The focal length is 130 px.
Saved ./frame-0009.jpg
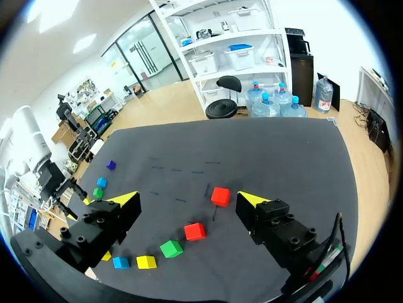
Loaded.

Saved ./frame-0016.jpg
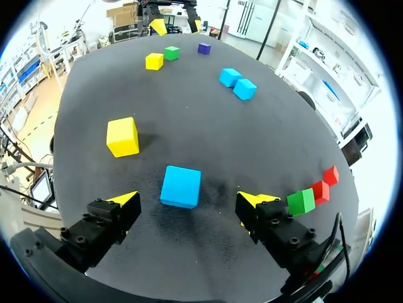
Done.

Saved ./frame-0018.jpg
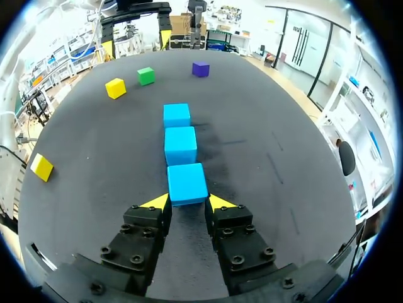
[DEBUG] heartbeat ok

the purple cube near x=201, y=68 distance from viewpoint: 10.5 inches
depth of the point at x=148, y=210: 2.8 inches
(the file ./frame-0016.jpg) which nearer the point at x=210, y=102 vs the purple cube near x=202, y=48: The point at x=210, y=102
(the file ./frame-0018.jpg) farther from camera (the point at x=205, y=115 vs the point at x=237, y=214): The point at x=205, y=115
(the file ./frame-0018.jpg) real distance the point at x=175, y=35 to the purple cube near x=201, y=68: 129.4 inches
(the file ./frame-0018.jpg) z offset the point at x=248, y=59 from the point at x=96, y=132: 114.9 inches
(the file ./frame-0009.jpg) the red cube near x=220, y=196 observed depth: 9.6 inches
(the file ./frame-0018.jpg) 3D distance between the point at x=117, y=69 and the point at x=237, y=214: 19.0 inches
